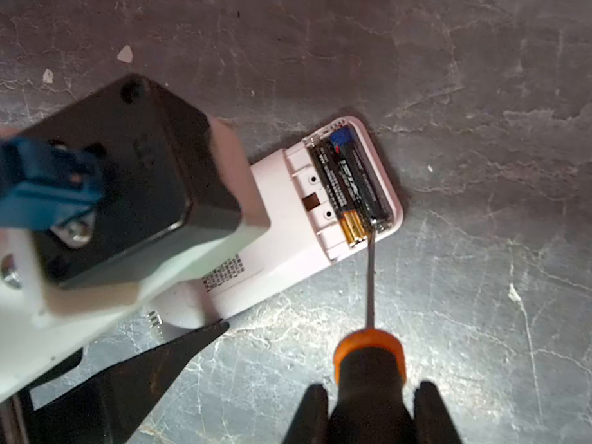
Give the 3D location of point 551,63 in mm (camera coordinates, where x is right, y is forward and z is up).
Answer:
(108, 164, 63)

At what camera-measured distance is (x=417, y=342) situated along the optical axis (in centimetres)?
20.0

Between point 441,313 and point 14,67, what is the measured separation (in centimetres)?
25.7

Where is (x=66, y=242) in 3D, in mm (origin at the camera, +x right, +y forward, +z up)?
(-42, 90, -3)

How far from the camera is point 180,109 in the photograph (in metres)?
0.10

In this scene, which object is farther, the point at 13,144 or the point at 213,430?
the point at 213,430

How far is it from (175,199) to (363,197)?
0.385 feet

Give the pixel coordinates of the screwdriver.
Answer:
[369, 356]

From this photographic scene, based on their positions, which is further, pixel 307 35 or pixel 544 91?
pixel 307 35

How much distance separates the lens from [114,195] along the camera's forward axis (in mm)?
88

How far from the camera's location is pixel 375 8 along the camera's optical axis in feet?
0.61

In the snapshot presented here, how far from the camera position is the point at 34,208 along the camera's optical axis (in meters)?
0.08

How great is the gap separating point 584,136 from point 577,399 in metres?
0.10

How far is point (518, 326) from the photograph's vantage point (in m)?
0.18

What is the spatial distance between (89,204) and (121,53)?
0.17 meters

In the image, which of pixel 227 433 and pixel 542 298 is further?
pixel 227 433

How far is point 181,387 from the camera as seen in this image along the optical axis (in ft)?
0.81

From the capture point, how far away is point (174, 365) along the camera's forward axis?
176mm
